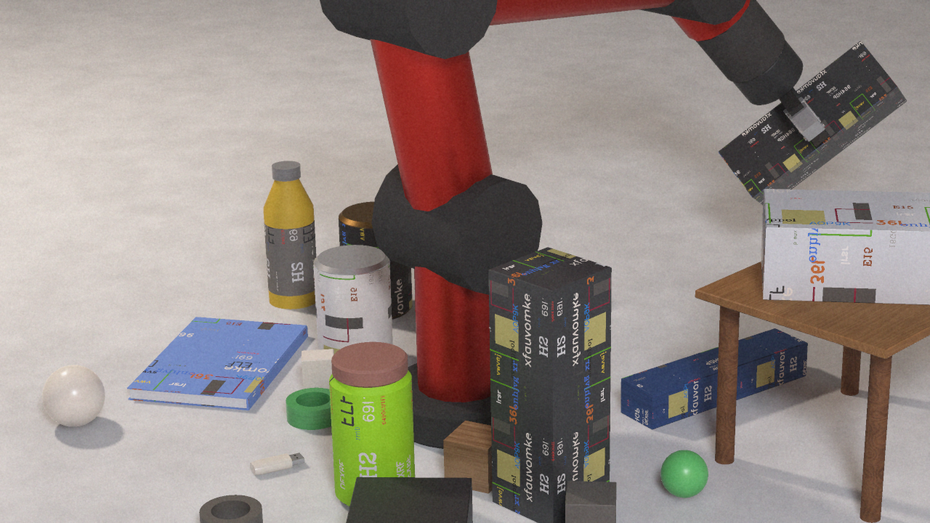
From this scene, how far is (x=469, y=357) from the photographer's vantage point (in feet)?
5.215

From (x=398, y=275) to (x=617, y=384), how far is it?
279 mm

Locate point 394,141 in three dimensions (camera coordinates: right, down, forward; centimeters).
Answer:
(-6.1, -10.3, 153.2)

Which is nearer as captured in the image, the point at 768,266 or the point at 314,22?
the point at 768,266

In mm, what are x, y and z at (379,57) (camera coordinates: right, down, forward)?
(-71, -169, 1482)

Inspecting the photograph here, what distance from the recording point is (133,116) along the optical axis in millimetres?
2610

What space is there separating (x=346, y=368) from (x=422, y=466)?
16.0 centimetres

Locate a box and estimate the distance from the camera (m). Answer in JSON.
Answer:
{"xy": [548, 380], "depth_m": 1.411}

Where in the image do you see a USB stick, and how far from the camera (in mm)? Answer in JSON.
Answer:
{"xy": [275, 463], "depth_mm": 1557}

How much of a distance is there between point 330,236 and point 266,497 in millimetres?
642

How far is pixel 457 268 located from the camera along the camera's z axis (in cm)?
152.4

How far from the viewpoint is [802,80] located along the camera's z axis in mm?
2715

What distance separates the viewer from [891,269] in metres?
1.453

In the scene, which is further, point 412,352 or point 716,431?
point 412,352

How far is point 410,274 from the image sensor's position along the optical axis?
187.9 cm

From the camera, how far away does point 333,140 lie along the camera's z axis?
2478mm

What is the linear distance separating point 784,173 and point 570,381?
1.843 feet

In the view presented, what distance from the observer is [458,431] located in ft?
5.034

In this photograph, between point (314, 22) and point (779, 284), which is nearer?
point (779, 284)
